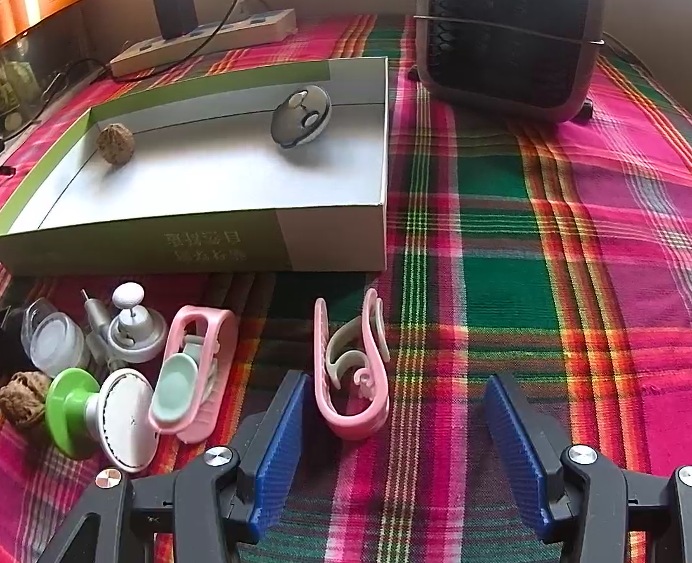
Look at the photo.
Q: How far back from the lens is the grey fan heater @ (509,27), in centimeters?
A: Approximately 17.4 centimeters.
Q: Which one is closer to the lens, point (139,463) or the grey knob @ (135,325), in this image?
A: Point (139,463).
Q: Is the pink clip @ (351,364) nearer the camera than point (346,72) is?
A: Yep.
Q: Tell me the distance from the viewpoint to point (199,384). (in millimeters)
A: Approximately 113 millimeters.
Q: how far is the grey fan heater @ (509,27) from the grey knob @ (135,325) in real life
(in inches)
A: Approximately 9.3 inches.
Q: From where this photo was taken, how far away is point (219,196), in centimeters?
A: Approximately 19.9 centimeters.
